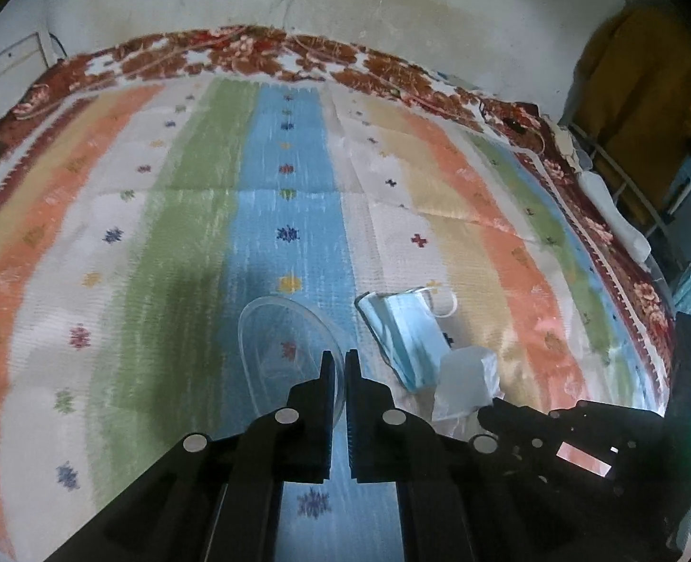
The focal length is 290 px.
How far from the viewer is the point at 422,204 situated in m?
0.378

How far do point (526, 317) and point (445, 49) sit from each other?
947 millimetres

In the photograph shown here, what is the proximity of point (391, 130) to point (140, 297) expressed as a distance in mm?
502

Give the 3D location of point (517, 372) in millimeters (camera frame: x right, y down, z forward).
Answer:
(184, 96, 263)

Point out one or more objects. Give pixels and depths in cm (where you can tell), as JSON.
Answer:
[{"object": "clear round plastic bowl", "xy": [287, 352]}, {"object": "striped woven mat", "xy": [168, 223], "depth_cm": 25.3}, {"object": "pale blue pleated face mask", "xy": [406, 337], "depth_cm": 22.0}]

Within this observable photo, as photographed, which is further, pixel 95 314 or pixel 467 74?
pixel 467 74

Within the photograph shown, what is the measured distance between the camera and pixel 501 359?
0.266 m

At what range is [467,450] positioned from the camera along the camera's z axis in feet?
0.211

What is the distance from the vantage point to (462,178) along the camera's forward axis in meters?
0.478

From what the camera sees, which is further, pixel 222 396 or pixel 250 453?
pixel 222 396

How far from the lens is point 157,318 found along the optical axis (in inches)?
7.80

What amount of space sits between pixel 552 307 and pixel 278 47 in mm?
912

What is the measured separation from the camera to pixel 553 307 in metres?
0.349

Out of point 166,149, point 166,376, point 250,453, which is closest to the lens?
point 250,453

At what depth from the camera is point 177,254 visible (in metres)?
0.237

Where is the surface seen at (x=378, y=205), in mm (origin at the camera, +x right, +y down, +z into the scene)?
(40, -92, 347)

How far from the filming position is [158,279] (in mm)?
217

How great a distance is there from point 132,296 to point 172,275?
4.2cm
